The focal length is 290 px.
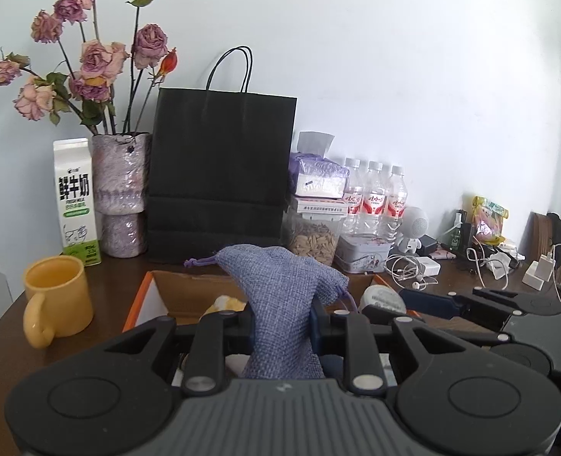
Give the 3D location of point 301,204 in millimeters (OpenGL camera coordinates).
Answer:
(37, 39, -490)

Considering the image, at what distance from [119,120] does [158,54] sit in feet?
0.65

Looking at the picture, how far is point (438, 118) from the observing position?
645mm

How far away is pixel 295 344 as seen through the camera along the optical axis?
113mm

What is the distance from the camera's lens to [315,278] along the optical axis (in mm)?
136

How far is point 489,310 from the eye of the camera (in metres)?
0.16

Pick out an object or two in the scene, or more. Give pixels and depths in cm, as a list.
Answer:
- yellow mug (53, 300): 25.3 cm
- milk carton (76, 199): 40.4 cm
- open cardboard box (180, 296): 36.3 cm
- black paper bag (222, 176): 49.7 cm
- purple drawstring pouch (283, 292): 12.5 cm

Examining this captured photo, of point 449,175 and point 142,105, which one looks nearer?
point 142,105

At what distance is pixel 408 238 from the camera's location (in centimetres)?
68.5

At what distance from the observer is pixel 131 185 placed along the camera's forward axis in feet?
1.52

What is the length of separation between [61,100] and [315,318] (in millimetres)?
526

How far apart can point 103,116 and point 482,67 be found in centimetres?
99.5

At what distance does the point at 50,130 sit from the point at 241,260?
26.37 inches

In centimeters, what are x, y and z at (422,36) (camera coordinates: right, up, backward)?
(37.2, 50.6, -56.1)

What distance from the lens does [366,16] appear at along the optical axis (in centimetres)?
52.7

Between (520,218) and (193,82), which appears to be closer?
(193,82)

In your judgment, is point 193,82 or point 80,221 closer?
point 80,221

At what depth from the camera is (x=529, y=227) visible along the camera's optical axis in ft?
2.80
